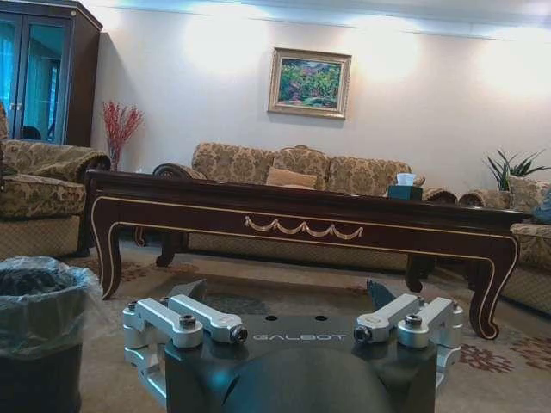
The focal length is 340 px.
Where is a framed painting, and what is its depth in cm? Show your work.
Position in the image: (311, 81)
Endpoints: (271, 79), (348, 87)
Size in pixels = sqrt((348 - 271)^2 + (87 - 79)^2) = 77 px
Actual size: about 77.5 cm
Distance from the camera = focal length * actual size / size in pixels = 340 * 77.5 / 77 = 342.2 cm
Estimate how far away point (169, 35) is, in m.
3.452
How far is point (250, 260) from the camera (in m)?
2.550
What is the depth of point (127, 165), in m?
3.446
